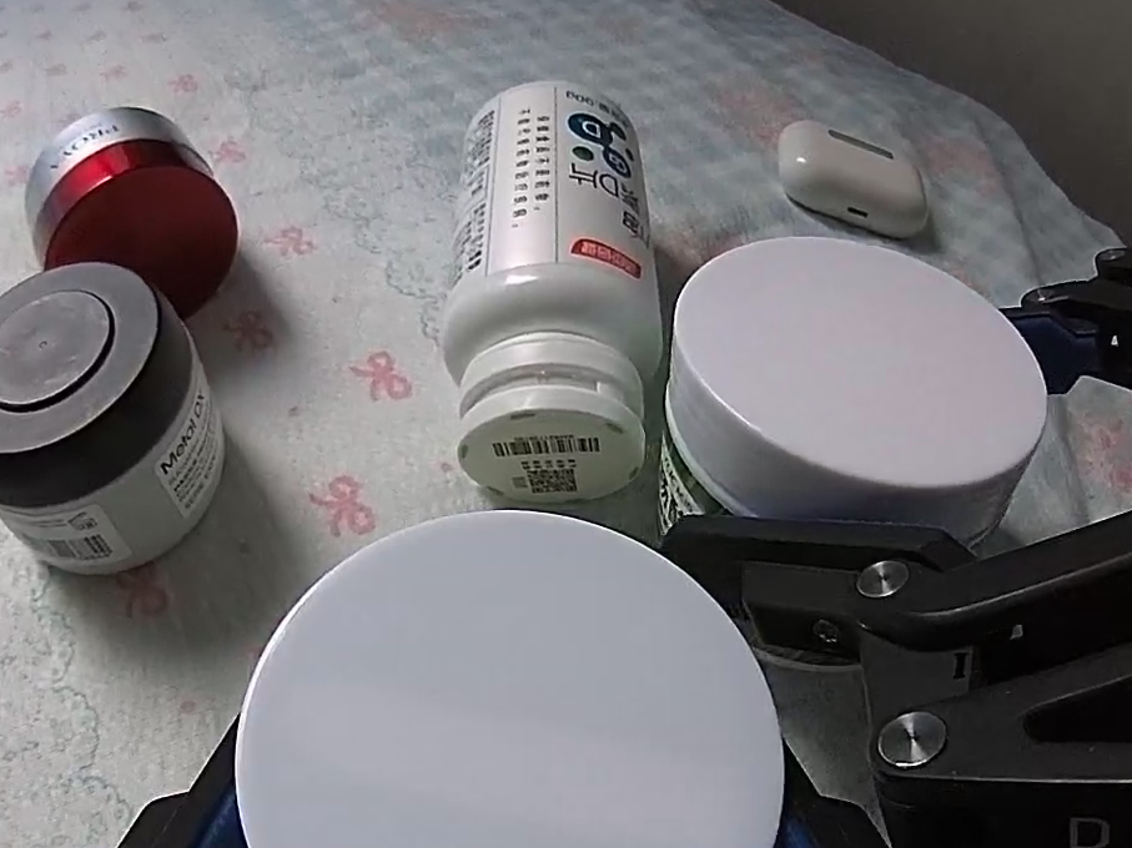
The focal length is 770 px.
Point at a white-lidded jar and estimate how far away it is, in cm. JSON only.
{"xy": [552, 338], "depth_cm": 14.7}
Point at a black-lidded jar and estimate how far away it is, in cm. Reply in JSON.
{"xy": [80, 410], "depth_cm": 11.7}
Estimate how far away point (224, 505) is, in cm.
16.1
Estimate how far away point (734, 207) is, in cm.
23.2
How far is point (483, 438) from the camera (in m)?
0.15
